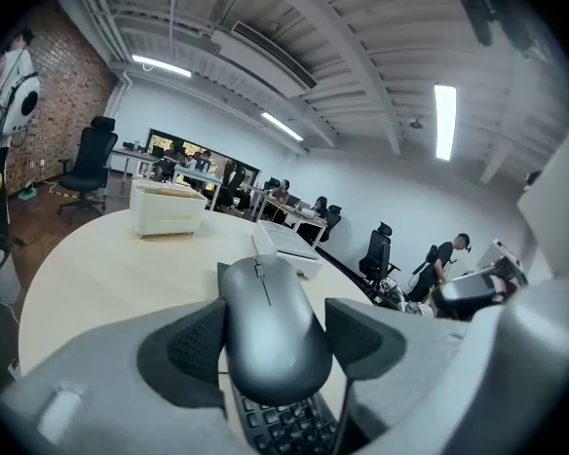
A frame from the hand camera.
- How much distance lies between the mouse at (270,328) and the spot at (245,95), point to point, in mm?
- Straight line: 4630 mm.
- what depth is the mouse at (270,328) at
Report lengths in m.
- Around 0.070 m.
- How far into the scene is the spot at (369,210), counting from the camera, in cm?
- Around 287.2 cm.
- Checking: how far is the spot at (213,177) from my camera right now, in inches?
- Its depth is about 95.4 in.
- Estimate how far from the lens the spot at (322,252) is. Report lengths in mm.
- Approximately 3532 mm.
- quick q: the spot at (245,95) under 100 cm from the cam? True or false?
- False.
